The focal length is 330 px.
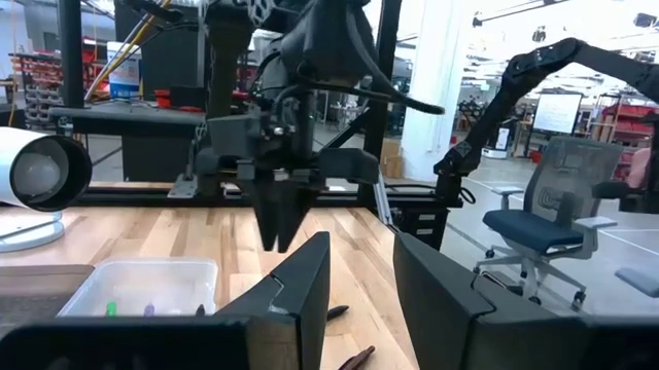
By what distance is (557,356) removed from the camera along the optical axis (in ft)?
0.129

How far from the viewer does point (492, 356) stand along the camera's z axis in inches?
2.07

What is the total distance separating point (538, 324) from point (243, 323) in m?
0.037

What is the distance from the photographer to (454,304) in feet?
0.212

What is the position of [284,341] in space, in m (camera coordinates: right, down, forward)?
(-0.007, 0.022, 0.047)

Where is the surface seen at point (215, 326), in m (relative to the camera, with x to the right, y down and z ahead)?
(-0.012, 0.015, 0.035)

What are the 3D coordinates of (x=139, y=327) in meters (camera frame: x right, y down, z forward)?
(-0.020, 0.015, 0.035)

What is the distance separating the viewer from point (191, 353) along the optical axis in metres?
0.036

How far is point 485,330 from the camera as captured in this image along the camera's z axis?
5.5 centimetres

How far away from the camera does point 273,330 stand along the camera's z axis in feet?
0.137

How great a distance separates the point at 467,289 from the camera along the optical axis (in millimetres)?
68

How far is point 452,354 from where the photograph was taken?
0.066 m

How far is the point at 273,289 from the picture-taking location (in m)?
0.068
